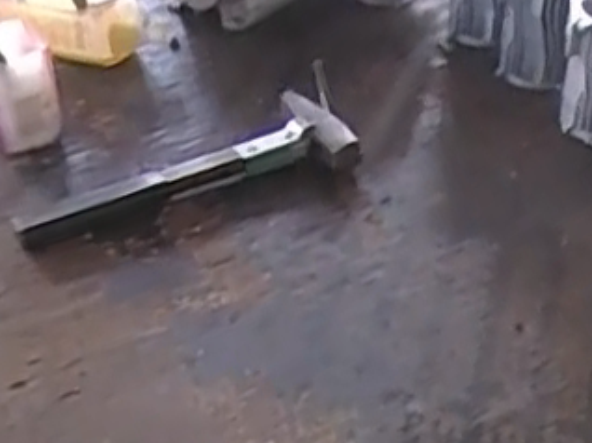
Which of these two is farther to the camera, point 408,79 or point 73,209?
point 408,79

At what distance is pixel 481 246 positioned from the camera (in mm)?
1000

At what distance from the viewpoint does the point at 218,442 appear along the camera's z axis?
2.627 ft

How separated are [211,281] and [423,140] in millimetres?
304

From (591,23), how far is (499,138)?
0.522 feet

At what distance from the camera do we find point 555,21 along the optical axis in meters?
1.118

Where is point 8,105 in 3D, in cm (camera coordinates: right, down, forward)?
(-27.8, -11.2, 106.7)

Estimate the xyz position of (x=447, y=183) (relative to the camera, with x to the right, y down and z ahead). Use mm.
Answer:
(154, -39, 1071)

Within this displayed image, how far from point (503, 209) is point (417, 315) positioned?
19.9cm

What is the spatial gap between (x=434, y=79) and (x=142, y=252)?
1.417 feet

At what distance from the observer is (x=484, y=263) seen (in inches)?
38.55

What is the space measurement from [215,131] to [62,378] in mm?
374

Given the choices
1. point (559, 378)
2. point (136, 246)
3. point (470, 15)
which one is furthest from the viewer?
point (470, 15)

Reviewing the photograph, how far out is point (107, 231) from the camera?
0.991m

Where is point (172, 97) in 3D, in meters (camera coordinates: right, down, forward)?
(-0.133, -0.134, 1.173)

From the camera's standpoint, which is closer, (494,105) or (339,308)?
(339,308)

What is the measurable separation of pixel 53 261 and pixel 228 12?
1.578 ft

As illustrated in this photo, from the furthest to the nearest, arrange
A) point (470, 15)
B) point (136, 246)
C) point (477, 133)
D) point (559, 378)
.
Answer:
point (470, 15)
point (477, 133)
point (136, 246)
point (559, 378)

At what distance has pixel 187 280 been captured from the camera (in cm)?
95.7

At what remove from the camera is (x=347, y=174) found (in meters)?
1.057

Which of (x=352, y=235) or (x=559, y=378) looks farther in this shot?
(x=352, y=235)

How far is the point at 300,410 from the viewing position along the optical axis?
82.0 centimetres

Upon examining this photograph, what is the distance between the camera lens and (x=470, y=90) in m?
1.208
